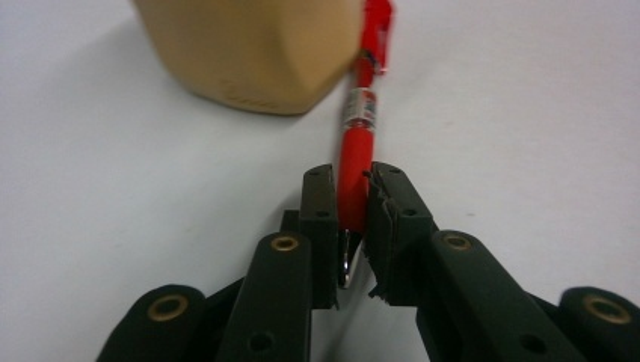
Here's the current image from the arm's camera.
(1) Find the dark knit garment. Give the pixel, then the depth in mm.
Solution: not visible
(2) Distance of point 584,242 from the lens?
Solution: roughly 108 mm
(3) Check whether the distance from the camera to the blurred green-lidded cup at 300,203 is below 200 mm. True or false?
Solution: not in view
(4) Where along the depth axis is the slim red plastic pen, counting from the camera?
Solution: roughly 99 mm
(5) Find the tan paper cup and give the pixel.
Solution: 248,52
